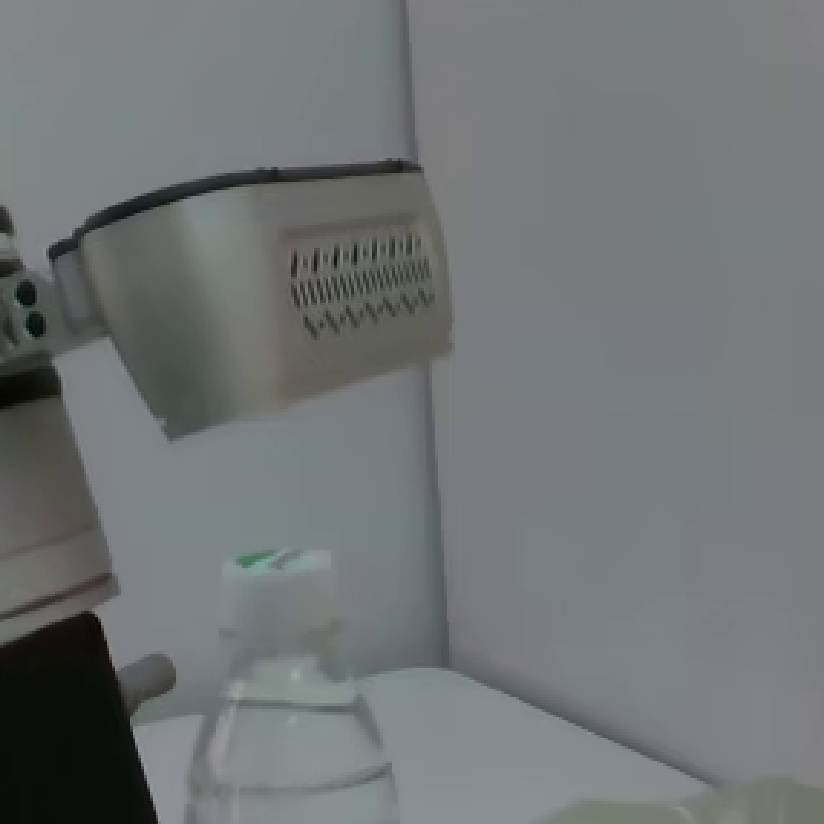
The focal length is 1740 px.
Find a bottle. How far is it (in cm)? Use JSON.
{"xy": [295, 796], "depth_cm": 45.2}
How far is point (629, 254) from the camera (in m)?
0.818
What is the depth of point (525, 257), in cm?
90.2
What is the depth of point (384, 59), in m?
1.001
